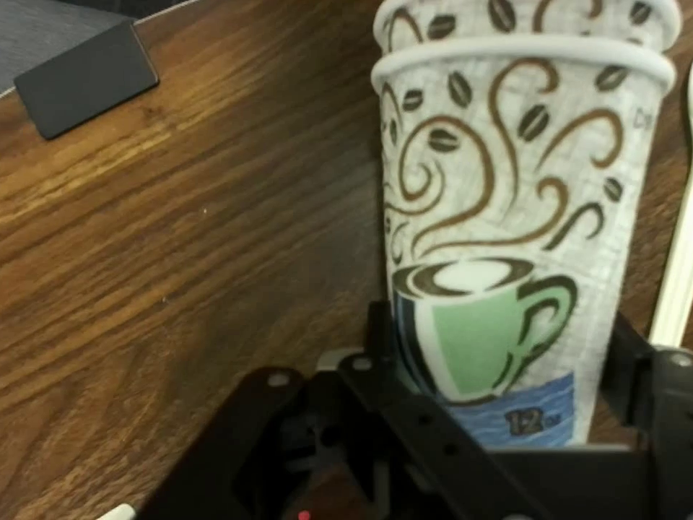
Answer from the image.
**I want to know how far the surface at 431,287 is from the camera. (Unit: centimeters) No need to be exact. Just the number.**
13

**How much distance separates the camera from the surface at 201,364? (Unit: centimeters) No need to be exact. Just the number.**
21

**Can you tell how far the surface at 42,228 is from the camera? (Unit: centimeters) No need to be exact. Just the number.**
22

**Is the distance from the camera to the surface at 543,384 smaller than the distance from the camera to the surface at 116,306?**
Yep.

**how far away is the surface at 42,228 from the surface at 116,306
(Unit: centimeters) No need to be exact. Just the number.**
4

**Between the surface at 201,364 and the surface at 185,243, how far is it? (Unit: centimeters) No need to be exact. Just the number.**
5

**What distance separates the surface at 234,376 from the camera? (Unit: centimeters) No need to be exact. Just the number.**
21

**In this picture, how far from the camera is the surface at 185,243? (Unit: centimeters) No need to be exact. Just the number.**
21

